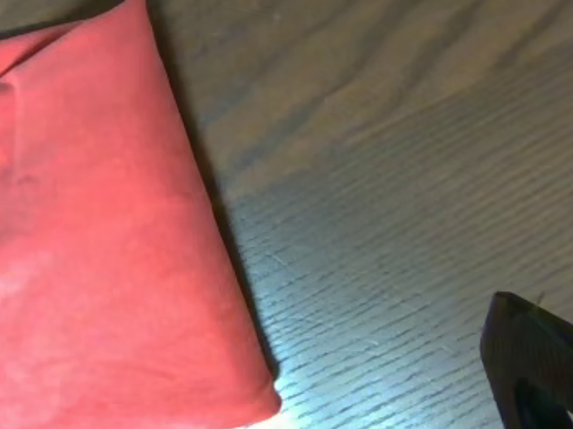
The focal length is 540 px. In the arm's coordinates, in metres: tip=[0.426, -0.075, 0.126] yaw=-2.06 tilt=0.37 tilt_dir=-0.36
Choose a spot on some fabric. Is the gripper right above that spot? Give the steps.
Fabric: at (17, 206)
Spot straight below the gripper: (230, 205)
Gap right in the picture ~ -0.078 m
Gap up in the picture ~ 0.005 m
Picture right, in the arm's axes = (cos(yaw), sin(yaw)) = (cos(-2.06), sin(-2.06)) = (-0.470, -0.883)
Picture up, in the arm's axes = (-sin(yaw), cos(yaw)) = (0.883, -0.470)
Move = gap right * picture right + gap up * picture up = -0.078 * (-0.470, -0.883) + 0.005 * (0.883, -0.470) = (0.041, 0.067) m
New position = tip + move = (0.426, -0.075) + (0.041, 0.067) = (0.467, -0.008) m
Distance to move = sqrt(0.041**2 + 0.067**2) = 0.079 m
Lined up (within 0.02 m)? 0.079 >= 0.02, so no
